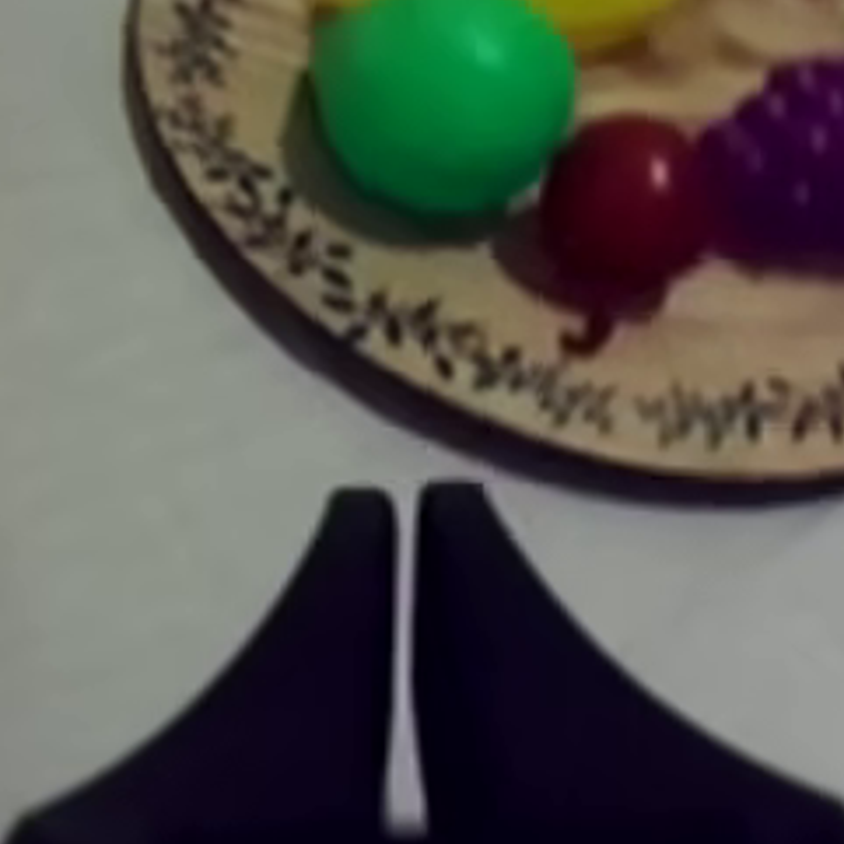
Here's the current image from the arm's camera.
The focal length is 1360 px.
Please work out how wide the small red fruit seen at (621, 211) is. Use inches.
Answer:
The estimated width of the small red fruit seen at (621, 211) is 2 in.
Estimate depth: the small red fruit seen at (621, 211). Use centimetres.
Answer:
The estimated depth of the small red fruit seen at (621, 211) from the camera is 35 cm.
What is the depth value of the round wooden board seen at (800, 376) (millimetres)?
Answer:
In camera coordinates, the round wooden board seen at (800, 376) has a depth of 366 mm.
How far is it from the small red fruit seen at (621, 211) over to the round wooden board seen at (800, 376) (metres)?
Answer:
Going straight from the small red fruit seen at (621, 211) to the round wooden board seen at (800, 376) covers 0.07 m.
